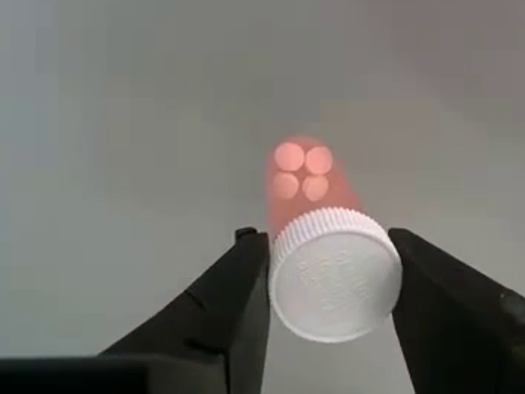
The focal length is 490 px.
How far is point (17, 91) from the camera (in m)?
0.154
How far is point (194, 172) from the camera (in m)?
0.163
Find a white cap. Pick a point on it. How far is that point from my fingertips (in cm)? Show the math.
Where the fingertips would meet: pixel (342, 260), depth ≈ 10.9 cm
White cap: pixel (334, 260), depth ≈ 9.1 cm
Ahead = object depth − fingertip depth = 9.1 − 10.9 = -1.8 cm
Right of the fingertips ≈ -0.3 cm
Down from the fingertips ≈ -0.3 cm
Straight-line distance = √(ahead² + right² + down²) = √((-1.8)² + (-0.3)² + (-0.3)²) = 1.8 cm
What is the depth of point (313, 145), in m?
0.144
